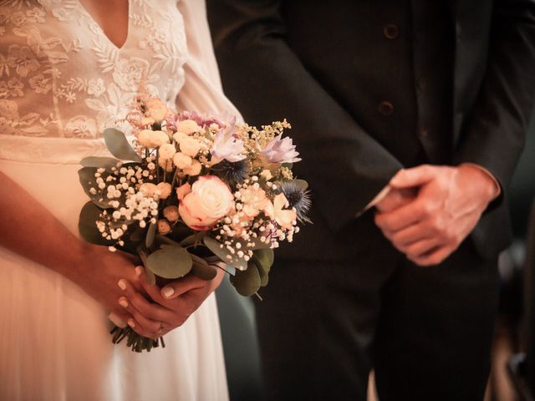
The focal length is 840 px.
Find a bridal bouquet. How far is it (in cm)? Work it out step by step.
Position in the image: (194, 199)
Opposite edges: (89, 196), (307, 196)
Span in the image = 307 - 89 = 218 px
Actual span ~ 27.6 cm
Distance = focal length * actual span / span in the image = 840 * 27.6 / 218 = 106.3 cm
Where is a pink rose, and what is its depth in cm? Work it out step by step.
Position in the image: (205, 202)
Opposite edges: (182, 218), (227, 186)
Span in the image = sqrt((227 - 182)**2 + (218 - 186)**2) = 55 px
Actual span ~ 6.6 cm
Distance = focal length * actual span / span in the image = 840 * 6.6 / 55 = 100.8 cm
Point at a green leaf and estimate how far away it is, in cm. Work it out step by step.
Position in the image: (170, 261)
Opposite edges: (147, 261), (192, 261)
Span in the image = 192 - 147 = 45 px
Actual span ~ 5.6 cm
Distance = focal length * actual span / span in the image = 840 * 5.6 / 45 = 104.5 cm
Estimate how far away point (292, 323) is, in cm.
146.8
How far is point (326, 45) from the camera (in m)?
1.397
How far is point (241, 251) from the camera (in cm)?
107.5
